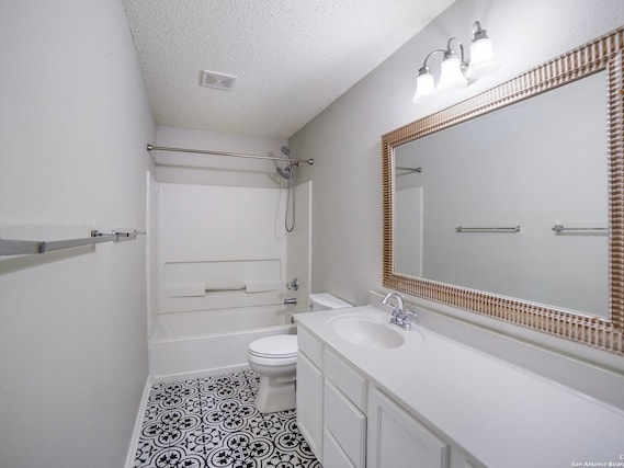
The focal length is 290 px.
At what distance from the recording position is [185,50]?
5.77 feet

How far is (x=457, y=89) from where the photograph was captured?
134 cm

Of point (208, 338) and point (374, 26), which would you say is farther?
point (208, 338)

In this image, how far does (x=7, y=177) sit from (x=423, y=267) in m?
1.58

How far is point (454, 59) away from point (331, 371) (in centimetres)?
149

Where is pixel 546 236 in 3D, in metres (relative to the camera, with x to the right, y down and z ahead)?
(0.83, 0.01, 1.02)

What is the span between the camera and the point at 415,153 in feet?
5.29

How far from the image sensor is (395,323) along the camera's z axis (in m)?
1.56

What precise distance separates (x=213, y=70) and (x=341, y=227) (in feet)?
4.75

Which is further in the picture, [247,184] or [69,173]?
[247,184]

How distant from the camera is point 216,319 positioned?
3.19 meters

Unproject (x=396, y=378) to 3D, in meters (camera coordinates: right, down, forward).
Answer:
(0.29, 0.50, 1.00)

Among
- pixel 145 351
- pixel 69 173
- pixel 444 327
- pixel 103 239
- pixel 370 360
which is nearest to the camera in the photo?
pixel 69 173

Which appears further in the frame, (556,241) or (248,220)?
(248,220)

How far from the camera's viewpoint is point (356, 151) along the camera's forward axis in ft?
6.94

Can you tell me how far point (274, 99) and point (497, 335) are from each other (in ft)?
7.35

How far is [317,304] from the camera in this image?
7.60ft

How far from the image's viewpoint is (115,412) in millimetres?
1335

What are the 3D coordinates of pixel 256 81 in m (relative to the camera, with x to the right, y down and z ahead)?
(-0.41, -1.11, 2.12)

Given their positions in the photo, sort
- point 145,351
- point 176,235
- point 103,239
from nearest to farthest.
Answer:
point 103,239
point 145,351
point 176,235

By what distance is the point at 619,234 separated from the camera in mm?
840

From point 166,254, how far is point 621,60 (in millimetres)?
3371

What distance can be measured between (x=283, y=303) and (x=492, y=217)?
2624 mm
